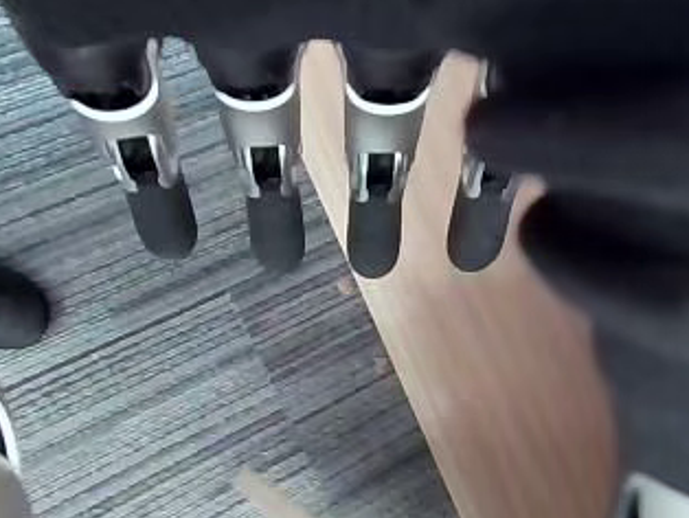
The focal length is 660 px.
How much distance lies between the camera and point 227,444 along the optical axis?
1.854 feet

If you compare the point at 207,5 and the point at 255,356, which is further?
the point at 255,356

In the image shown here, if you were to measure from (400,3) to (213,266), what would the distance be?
1.780ft

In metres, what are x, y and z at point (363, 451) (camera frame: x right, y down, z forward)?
(0.018, 0.181, 0.605)

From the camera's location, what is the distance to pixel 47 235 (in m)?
0.545

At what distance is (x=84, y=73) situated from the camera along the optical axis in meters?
0.099

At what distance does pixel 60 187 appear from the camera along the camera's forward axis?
1.818 ft

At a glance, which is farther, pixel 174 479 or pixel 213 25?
pixel 174 479

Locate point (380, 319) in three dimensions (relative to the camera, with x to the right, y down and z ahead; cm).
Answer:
(3.4, 5.6, 61.0)

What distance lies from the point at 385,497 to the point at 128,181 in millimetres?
530

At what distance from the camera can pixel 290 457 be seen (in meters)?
0.581

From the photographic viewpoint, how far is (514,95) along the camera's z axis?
53 mm

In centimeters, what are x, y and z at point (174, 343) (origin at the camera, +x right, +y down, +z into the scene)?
(-14.4, 7.3, 56.4)

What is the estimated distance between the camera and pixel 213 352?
0.574 m

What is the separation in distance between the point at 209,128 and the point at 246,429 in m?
0.261

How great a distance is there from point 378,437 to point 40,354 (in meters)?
0.302

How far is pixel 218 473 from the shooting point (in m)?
0.558

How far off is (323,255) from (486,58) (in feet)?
1.863

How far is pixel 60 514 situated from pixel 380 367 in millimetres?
305

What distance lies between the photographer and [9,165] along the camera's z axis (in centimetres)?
54.4
